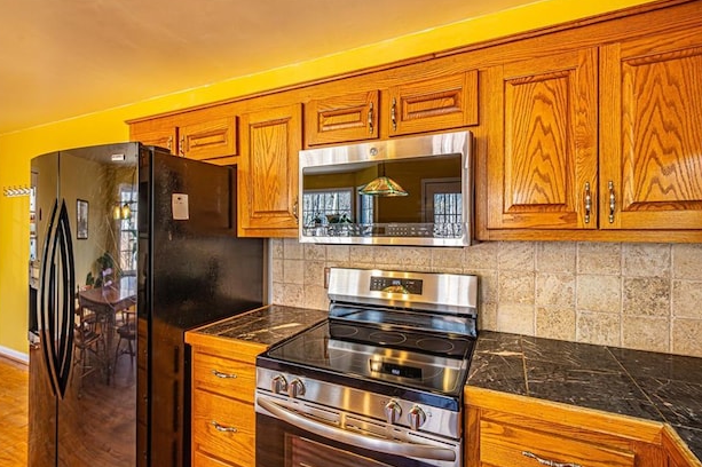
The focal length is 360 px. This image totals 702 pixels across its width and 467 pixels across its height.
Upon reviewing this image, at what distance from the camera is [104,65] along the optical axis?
224 centimetres

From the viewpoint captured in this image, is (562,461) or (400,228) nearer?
(562,461)

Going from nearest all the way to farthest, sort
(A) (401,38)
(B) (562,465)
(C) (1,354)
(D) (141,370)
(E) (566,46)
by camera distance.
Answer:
1. (B) (562,465)
2. (E) (566,46)
3. (D) (141,370)
4. (A) (401,38)
5. (C) (1,354)

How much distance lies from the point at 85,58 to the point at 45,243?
1.13m

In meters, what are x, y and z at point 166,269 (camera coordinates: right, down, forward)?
(-0.83, 0.16, 1.64)

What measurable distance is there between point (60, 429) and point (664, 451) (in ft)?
7.75

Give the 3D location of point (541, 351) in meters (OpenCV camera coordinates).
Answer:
(0.76, 0.47, 1.45)

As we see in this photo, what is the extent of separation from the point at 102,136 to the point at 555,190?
3473 millimetres

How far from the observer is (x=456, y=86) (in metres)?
1.49

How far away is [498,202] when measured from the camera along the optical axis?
1425 mm

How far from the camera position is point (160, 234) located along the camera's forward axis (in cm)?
161

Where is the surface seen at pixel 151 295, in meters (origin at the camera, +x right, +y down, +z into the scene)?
(-0.87, 0.27, 1.58)

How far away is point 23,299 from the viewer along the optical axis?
3.69 metres

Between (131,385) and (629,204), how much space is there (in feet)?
6.78

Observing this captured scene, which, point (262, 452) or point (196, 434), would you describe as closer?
point (262, 452)

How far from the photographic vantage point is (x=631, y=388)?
1.12 metres

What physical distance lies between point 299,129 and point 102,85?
1748 mm

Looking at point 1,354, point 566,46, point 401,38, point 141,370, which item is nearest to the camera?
point 566,46

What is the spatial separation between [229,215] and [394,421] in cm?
137

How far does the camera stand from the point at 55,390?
5.76 feet

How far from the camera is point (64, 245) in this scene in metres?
1.71

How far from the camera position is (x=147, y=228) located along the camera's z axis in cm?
157
